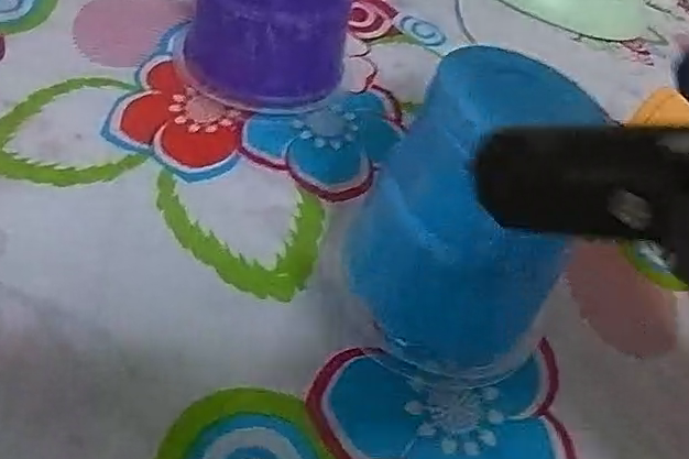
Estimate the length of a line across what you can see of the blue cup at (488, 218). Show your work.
True span ~ 5.5 cm
Edge pixels: (380, 174), (567, 251)
Span in the image = sqrt((567 - 380)**2 + (251 - 174)**2) = 202 px
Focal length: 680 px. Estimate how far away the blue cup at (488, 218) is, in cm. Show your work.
Depth = focal length * true span / span in the image = 680 * 5.5 / 202 = 18.5 cm
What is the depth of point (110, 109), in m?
0.252
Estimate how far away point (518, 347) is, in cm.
19.9
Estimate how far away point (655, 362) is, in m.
0.220
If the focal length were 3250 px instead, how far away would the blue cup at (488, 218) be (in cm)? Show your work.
Depth = focal length * true span / span in the image = 3250 * 5.5 / 202 = 88.5 cm
